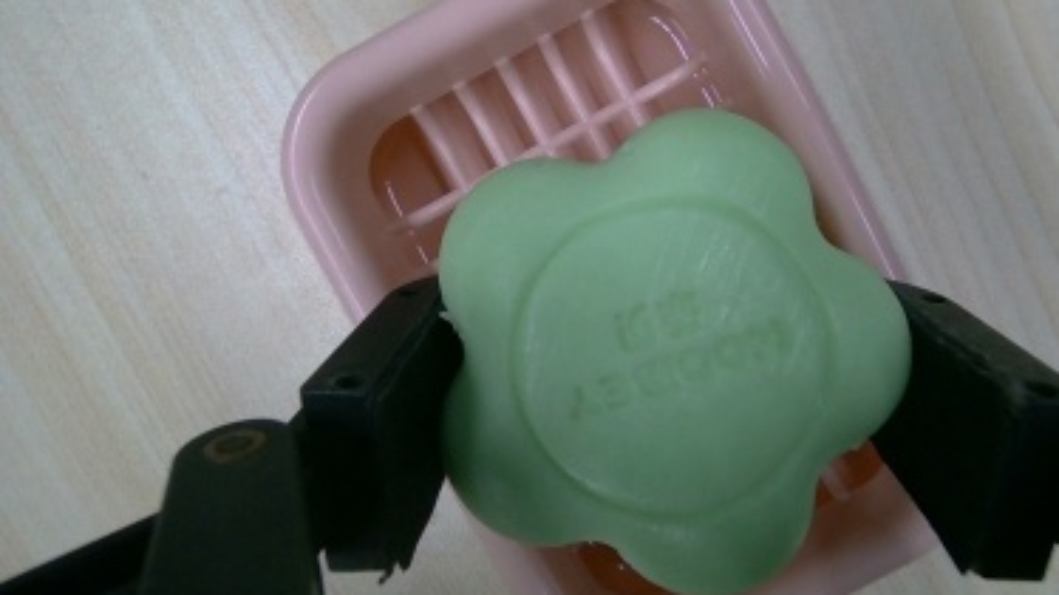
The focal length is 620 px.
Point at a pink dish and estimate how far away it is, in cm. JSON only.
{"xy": [618, 32], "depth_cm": 11.0}
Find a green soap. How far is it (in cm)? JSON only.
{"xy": [686, 338], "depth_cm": 6.8}
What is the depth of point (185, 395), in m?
0.135
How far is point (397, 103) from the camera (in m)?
0.103
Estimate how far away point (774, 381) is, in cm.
6.8
